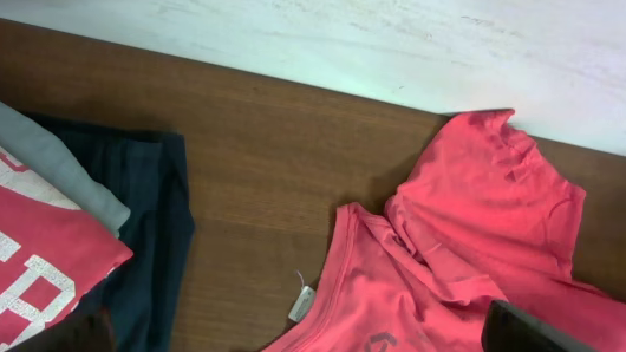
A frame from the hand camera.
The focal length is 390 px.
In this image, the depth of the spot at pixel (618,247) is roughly 45.2 cm.
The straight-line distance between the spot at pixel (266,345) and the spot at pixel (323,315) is 5.6 cm.
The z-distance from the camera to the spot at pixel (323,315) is 34.3 cm.
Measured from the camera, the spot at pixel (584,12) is 25.9 cm away.
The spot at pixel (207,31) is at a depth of 31.8 cm.
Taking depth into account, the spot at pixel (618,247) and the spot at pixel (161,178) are 50.8 cm apart.
